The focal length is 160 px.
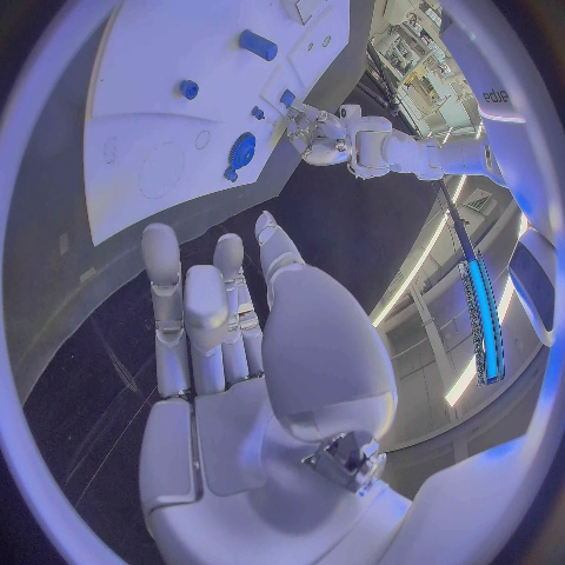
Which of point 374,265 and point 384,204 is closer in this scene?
point 384,204

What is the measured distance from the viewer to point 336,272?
3.304ft

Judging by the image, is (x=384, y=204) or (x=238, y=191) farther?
(x=384, y=204)

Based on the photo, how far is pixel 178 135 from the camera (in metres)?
0.129

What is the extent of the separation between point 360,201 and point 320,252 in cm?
35.1

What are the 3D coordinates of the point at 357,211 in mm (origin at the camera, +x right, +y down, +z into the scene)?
(470, -332, 826)

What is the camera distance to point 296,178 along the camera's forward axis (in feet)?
2.716

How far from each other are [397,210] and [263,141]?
888 millimetres

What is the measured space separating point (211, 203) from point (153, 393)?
0.693 meters

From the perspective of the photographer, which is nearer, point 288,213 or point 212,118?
point 212,118

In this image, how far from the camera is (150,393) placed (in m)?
0.495

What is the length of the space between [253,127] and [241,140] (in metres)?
0.034

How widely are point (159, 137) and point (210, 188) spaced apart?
0.153 m

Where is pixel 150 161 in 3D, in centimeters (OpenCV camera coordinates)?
(-13.5, -10.3, 11.9)

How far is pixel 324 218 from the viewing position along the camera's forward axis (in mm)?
889

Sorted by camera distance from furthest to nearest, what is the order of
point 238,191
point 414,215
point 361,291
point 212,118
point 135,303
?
point 361,291
point 414,215
point 135,303
point 238,191
point 212,118

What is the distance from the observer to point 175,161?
5.98 inches

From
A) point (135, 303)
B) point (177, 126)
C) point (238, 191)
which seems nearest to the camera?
point (177, 126)

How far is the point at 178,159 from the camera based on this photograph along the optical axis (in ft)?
0.500

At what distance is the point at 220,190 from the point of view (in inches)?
11.68

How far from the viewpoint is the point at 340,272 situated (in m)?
1.001

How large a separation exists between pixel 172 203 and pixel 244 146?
0.464ft

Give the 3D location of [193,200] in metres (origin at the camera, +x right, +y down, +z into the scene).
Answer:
(-0.149, -0.117, 0.247)
